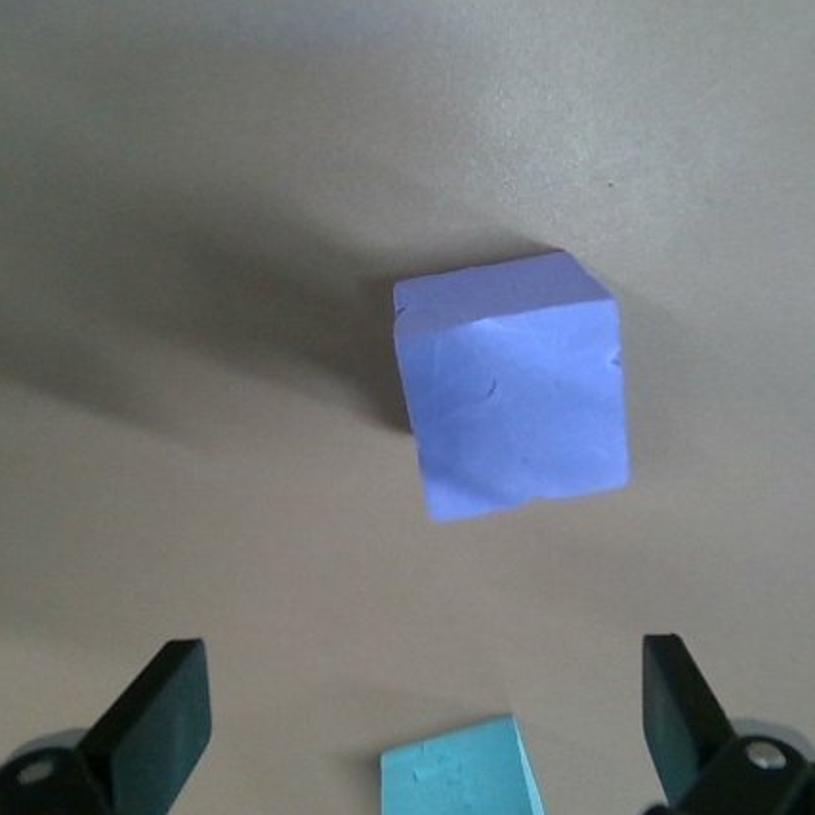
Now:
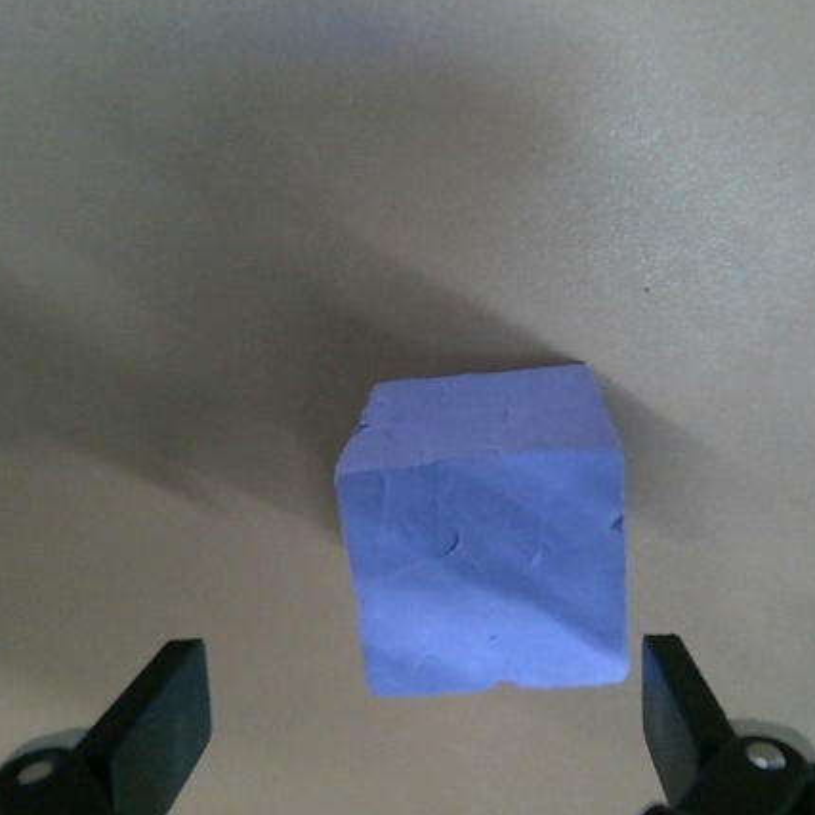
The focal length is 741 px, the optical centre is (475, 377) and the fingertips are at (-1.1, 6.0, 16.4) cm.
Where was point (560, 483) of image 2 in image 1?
[570, 330]
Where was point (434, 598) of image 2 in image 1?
[478, 434]
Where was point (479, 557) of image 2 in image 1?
[511, 397]
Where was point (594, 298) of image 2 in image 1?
[568, 196]
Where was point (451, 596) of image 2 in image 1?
[491, 431]
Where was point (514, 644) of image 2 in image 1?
[541, 465]
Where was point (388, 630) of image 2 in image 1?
[443, 465]
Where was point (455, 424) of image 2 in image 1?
[477, 299]
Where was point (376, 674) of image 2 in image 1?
[435, 503]
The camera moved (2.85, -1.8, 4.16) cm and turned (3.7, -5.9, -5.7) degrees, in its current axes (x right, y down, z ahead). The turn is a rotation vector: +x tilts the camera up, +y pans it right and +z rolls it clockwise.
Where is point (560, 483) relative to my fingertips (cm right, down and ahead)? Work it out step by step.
In image 1: (570, 330)
Lens distortion: small
Without the rotation = (570, 330) rotated by (-3.7, 5.9, 5.7) degrees = (650, 391)
Disparity in y = 391 − 483 = -92 px
Pixels from centre = 391 − 377 = 14 px
Depth = (focal length × move down − pixels from centre × move ahead) ÷ disparity = (741 × (-1.8) − 14 × 4.16) ÷ (-92) = (-1333.8 − 58.24) ÷ (-92) = -1392.04 ÷ (-92) = 15.1 cm
Right of the camera = (x − centre x) × depth ÷ focal length = (560 − 475) × 15.1 ÷ 741 = 1.7 cm
Down from the camera = (y − centre y) × depth ÷ focal length = (483 − 377) × 15.1 ÷ 741 = 2.2 cm
From the fingertips = (right, down, depth) − fingertips = (1.7, 2.2, 15.1) − (-1.1, 6.0, 16.4) = (2.8, -3.8, -1.3) cm
Would the fingertips close on that exact spot? no
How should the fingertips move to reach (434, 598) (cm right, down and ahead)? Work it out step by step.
In image 1: (478, 434)
Lens distortion: small
Without the rotation = (478, 434) rotated by (-3.7, 5.9, 5.7) degrees = (547, 487)
Disparity in x = 547 − 434 = 113 px
Pixels from centre = 547 − 475 = 72 px
Depth = (focal length × move right − pixels from centre × move ahead) ÷ disparity = (741 × 2.85 − 72 × 4.16) ÷ 113 = (2111.85 − 299.52) ÷ 113 = 1812.33 ÷ 113 = 16.0 cm
Right of the camera = (x − centre x) × depth ÷ focal length = (434 − 475) × 16.0 ÷ 741 = -0.9 cm
Down from the camera = (y − centre y) × depth ÷ focal length = (598 − 377) × 16.0 ÷ 741 = 4.8 cm
From the fingertips = (right, down, depth) − fingertips = (-0.9, 4.8, 16.0) − (-1.1, 6.0, 16.4) = (0.2, -1.2, -0.4) cm
Would the fingertips close on that exact spot? maybe
